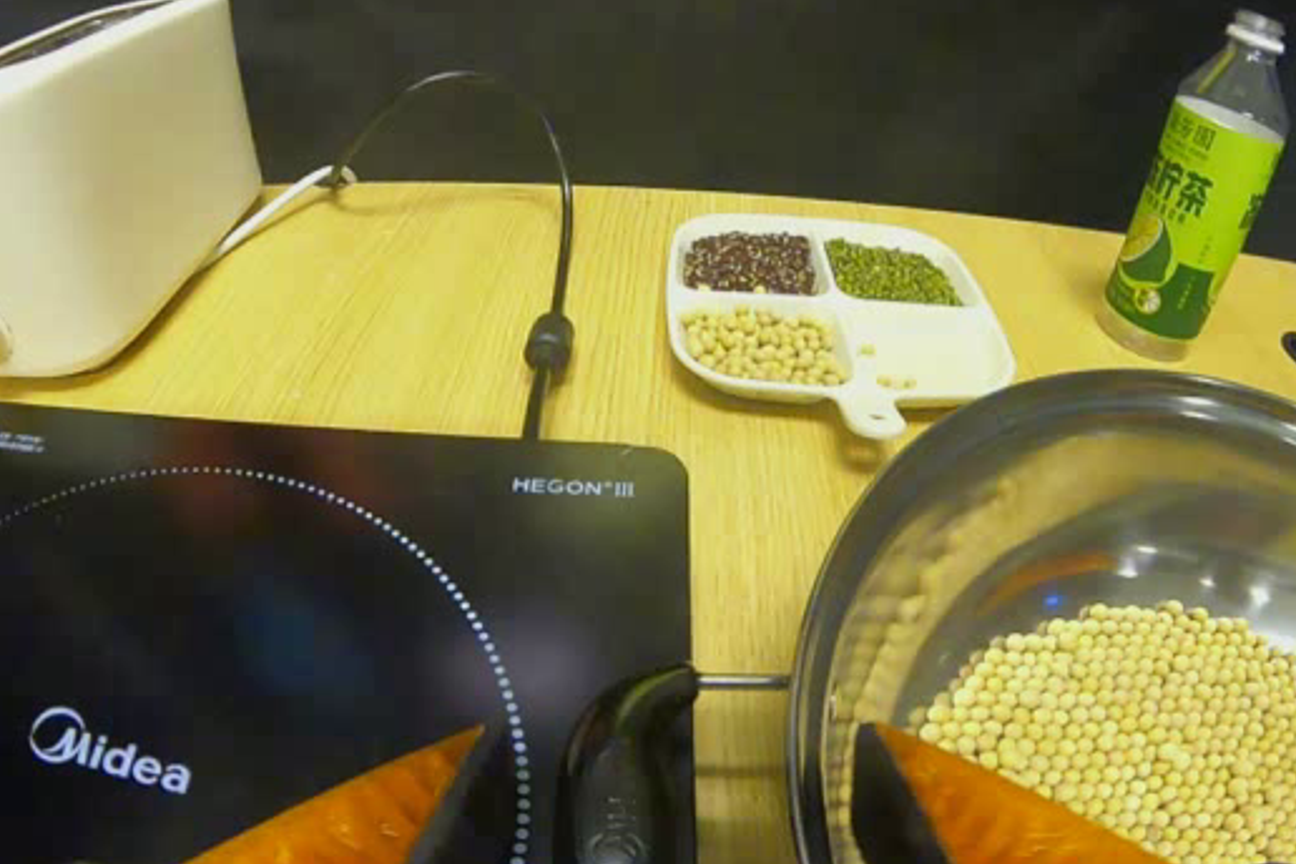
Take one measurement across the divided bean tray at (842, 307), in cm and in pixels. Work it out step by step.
True size ≈ 15.0 cm
Opposite edges: (667, 311), (1009, 347)
Size in the image = √((1009 − 667)² + (347 − 311)²) = 344 px
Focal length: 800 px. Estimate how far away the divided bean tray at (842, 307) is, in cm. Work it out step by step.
Distance = focal length × true size / size in the image = 800 × 15.0 / 344 = 34.9 cm
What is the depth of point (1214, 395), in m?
0.214
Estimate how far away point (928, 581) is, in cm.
19.3
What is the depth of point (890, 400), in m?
0.295
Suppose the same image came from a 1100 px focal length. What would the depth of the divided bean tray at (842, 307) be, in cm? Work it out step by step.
Distance = focal length × true size / size in the image = 1100 × 15.0 / 344 = 48.0 cm
